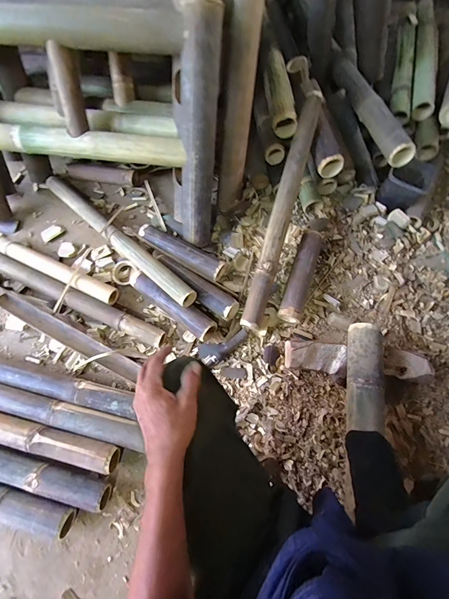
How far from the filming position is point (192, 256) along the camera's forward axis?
2.474ft

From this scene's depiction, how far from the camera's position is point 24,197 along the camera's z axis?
36.17 inches

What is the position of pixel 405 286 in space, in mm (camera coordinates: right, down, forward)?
(486, -34, 756)

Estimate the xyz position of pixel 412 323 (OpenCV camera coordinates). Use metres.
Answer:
(0.484, 0.061, 0.727)

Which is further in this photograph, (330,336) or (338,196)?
(338,196)

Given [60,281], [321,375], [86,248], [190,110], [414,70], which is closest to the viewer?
[190,110]

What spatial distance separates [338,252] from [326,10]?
2.208 ft

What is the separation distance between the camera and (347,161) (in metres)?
0.77

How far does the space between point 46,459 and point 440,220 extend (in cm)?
119.3

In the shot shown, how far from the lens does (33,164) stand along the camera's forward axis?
90.4cm

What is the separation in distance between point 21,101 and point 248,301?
0.84 meters

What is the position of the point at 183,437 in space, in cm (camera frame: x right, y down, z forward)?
(-5.3, 17.7, 36.1)

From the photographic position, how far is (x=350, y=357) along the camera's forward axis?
63.1 centimetres

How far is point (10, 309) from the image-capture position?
0.71 meters

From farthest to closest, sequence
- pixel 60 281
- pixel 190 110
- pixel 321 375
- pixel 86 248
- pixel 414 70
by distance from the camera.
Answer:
pixel 414 70 → pixel 86 248 → pixel 60 281 → pixel 321 375 → pixel 190 110

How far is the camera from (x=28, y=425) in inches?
24.27

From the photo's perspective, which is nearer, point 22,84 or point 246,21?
point 246,21

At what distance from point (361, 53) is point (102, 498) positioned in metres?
1.46

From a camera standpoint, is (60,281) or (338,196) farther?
(338,196)

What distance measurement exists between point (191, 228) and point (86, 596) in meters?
0.81

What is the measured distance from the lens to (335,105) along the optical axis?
86.6 cm

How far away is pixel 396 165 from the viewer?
720 millimetres

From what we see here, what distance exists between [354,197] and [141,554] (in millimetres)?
950
